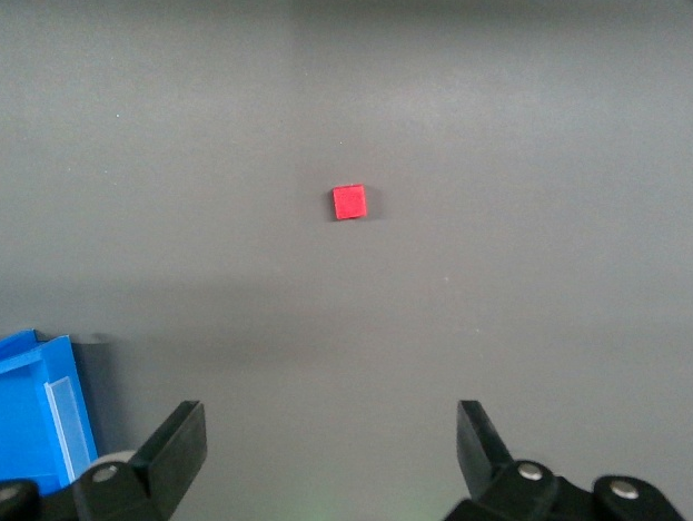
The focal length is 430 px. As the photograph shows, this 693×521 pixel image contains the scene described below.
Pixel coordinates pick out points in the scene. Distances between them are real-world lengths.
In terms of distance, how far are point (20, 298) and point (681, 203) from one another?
34.65 inches

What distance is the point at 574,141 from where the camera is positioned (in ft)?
1.74

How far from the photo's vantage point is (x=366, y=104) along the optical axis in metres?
0.52

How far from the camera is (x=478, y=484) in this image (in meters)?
0.12

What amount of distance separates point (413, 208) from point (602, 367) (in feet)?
1.18

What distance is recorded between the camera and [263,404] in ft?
2.01

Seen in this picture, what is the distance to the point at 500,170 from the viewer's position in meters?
0.54

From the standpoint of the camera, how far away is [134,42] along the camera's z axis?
50.4 centimetres

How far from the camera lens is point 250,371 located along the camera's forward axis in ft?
1.97

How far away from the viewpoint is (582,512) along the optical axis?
0.10 m

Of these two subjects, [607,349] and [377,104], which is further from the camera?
[607,349]

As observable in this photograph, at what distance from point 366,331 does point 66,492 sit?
0.49m

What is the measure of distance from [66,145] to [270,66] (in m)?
0.27

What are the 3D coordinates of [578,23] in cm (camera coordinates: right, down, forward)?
(27.4, -27.8, 50.1)

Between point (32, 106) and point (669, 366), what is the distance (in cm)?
90.9

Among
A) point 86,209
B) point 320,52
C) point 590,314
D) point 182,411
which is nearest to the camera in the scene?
point 182,411

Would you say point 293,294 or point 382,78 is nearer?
point 382,78

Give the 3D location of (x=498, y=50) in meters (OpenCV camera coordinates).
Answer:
(0.181, -0.249, 0.508)

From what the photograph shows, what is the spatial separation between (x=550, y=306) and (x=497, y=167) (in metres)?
0.20

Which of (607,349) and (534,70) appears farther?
(607,349)

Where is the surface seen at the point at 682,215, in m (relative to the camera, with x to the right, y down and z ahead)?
(0.439, -0.059, 0.553)

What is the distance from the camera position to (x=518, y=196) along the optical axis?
0.55 m

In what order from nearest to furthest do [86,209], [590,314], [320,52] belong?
1. [320,52]
2. [86,209]
3. [590,314]
